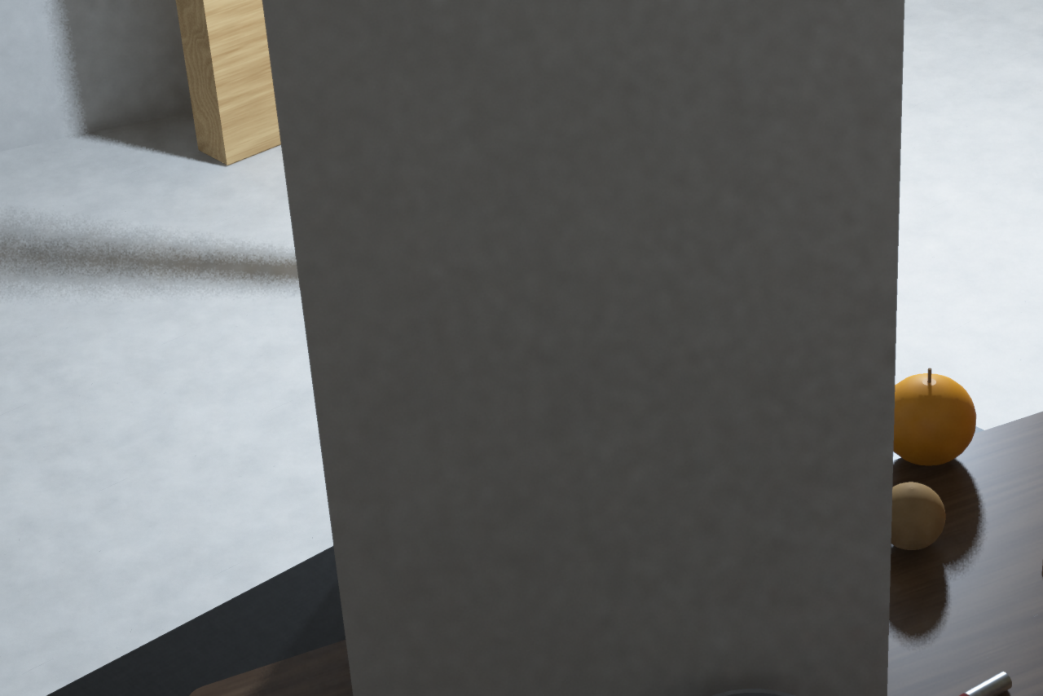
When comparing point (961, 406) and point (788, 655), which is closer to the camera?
point (788, 655)

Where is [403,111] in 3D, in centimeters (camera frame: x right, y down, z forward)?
(-5.2, -10.4, 96.8)

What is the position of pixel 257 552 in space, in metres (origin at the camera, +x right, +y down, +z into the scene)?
(-0.305, 0.237, 2.559)

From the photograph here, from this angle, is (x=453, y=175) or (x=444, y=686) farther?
(x=444, y=686)

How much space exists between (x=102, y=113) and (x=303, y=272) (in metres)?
2.692

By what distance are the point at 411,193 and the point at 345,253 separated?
0.137 ft

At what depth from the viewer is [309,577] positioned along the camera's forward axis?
4.656 ft

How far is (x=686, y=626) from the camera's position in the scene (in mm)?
1122

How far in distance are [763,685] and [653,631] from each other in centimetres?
7.1

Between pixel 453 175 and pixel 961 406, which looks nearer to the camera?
pixel 453 175

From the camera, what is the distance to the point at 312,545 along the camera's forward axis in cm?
256.5

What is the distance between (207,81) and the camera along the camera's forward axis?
341.3 cm

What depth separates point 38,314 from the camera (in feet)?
10.143

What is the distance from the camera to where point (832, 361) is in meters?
1.050

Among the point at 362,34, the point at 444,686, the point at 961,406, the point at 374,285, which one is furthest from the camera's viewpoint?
the point at 961,406

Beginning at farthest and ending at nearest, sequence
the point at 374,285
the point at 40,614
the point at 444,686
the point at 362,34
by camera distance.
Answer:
the point at 40,614, the point at 444,686, the point at 374,285, the point at 362,34

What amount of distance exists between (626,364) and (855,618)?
0.198 metres

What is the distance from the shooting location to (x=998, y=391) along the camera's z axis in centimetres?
275.7

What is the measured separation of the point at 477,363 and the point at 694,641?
0.662 feet

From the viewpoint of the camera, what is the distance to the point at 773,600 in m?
1.118

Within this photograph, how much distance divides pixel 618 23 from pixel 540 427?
20.7 centimetres

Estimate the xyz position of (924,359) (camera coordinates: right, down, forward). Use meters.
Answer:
(0.517, 0.015, 2.834)

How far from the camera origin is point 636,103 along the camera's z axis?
38.36 inches
